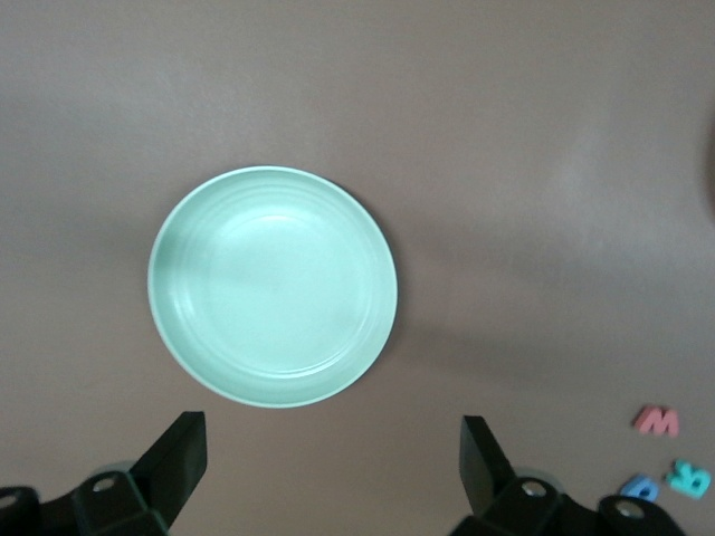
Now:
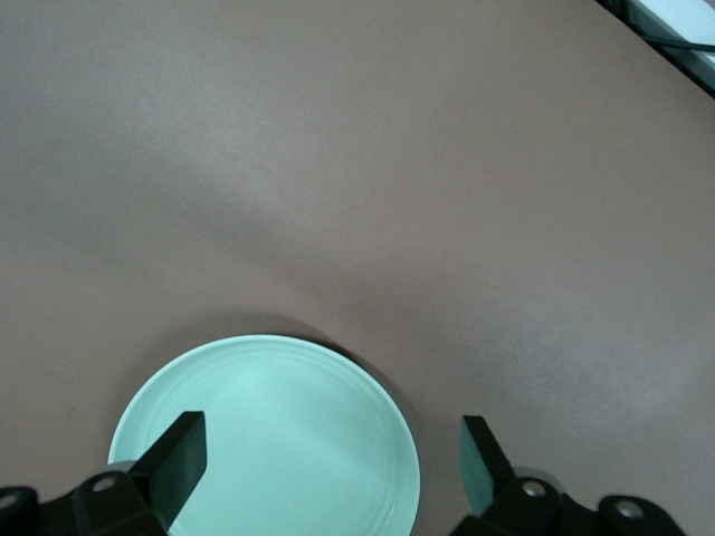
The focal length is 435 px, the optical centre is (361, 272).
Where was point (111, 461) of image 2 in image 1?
[154, 312]
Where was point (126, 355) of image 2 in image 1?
[139, 238]
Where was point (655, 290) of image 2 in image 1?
[544, 28]
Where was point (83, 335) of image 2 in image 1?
[102, 234]
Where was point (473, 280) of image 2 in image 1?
[382, 78]
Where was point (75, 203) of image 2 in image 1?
[55, 132]
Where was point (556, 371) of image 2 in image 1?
[482, 131]
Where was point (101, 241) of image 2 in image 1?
[85, 155]
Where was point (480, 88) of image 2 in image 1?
out of view
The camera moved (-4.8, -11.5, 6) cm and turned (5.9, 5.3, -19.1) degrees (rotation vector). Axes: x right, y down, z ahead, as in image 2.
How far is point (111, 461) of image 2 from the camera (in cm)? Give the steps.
Same point in image 1: (154, 312)
Lens distortion: small
Without the rotation = (154, 312) rotated by (-5.9, -5.3, 19.1) degrees = (92, 279)
Shift in y = 279 - 461 = -182 px
Pixels from centre = 279 - 272 = 7 px
Depth = (focal length · move down - pixels from centre · move ahead) / shift = (435 · (-11.5) - 7 · 6) / (-182) = (-5002.5 - 42) / (-182) = -5044.5 / (-182) = 27.7 cm
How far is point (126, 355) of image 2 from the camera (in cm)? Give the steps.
Same point in image 1: (139, 238)
Lens distortion: small
Without the rotation = (139, 238) rotated by (-5.9, -5.3, 19.1) degrees = (107, 201)
Shift in y = 201 - 355 = -154 px
Pixels from centre = 201 - 272 = -71 px
Depth = (focal length · move down - pixels from centre · move ahead) / shift = (435 · (-11.5) - (-71) · 6) / (-154) = (-5002.5 - (-426)) / (-154) = -4576.5 / (-154) = 29.7 cm
